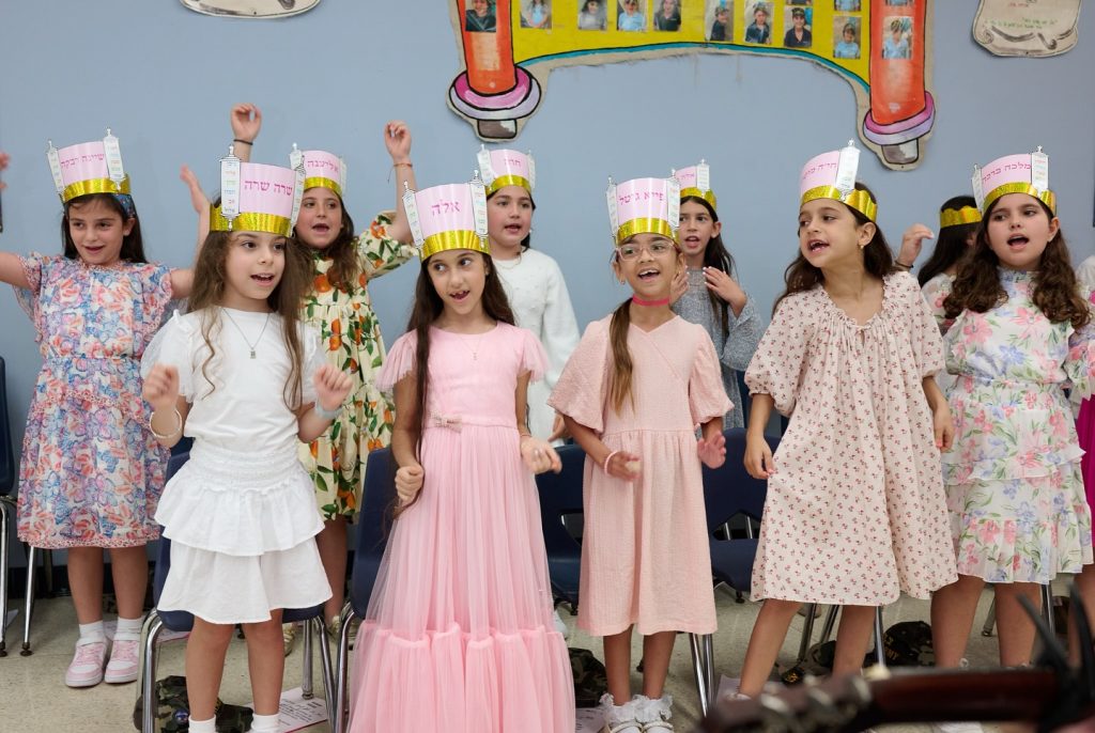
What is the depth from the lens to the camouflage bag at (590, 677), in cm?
279.3
